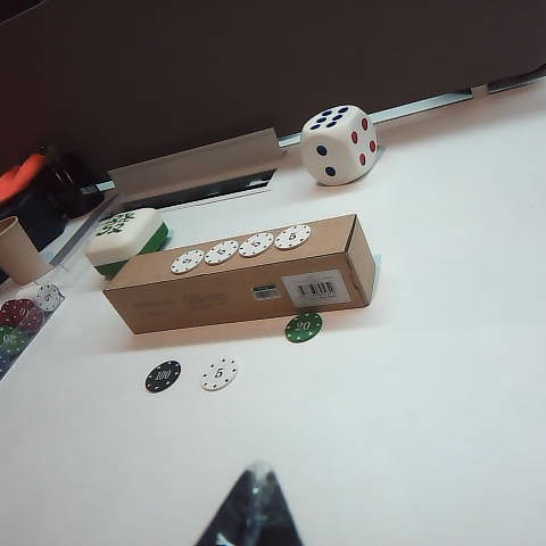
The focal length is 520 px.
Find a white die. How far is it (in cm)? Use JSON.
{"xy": [339, 142], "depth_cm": 67.3}
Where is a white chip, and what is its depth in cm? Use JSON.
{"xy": [190, 258], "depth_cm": 55.8}
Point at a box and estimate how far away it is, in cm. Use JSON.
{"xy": [324, 273], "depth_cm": 48.3}
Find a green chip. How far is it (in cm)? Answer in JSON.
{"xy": [306, 324], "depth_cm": 50.7}
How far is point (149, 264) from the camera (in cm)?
58.9
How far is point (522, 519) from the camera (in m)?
0.299
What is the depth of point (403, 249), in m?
0.547
